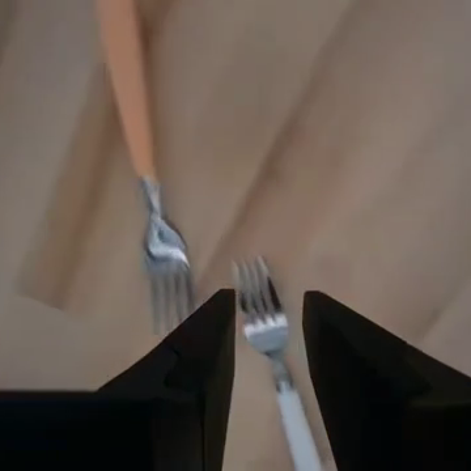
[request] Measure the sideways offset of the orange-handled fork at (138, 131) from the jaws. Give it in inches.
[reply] Roughly 2.3 in to the left.
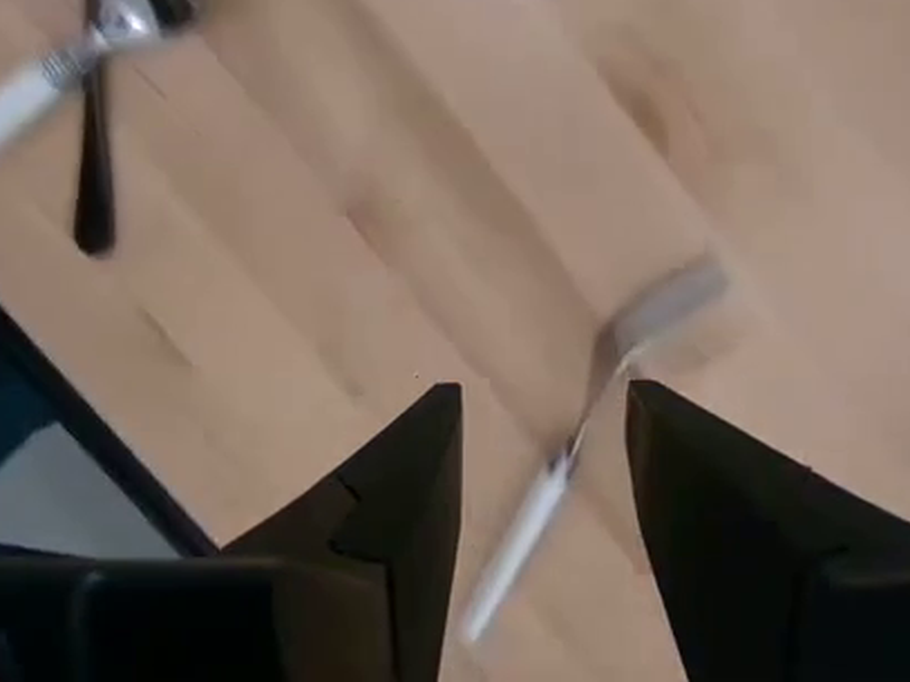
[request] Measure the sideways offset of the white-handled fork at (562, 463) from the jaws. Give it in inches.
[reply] Roughly 0.6 in to the right.
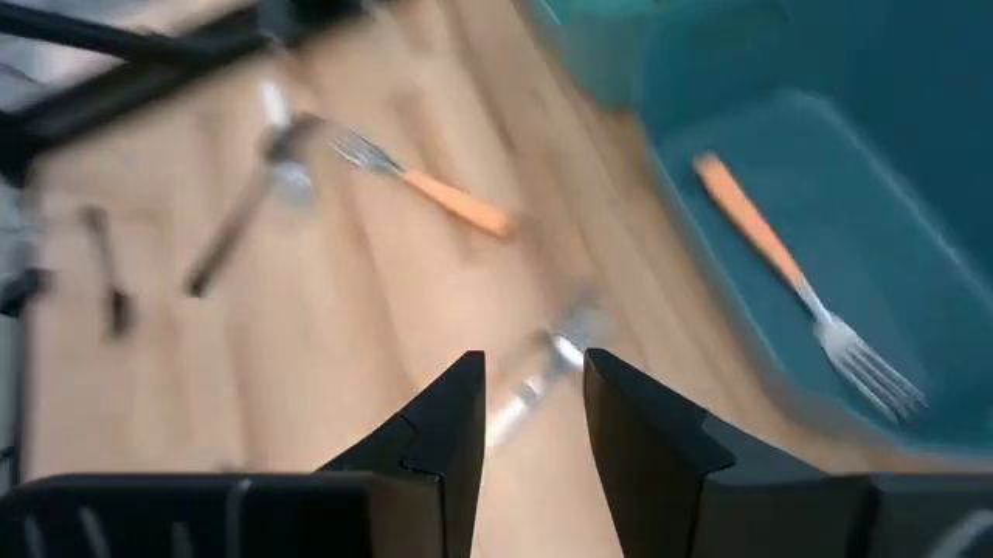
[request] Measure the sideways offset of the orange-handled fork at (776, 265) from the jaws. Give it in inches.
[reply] Roughly 7.2 in to the right.
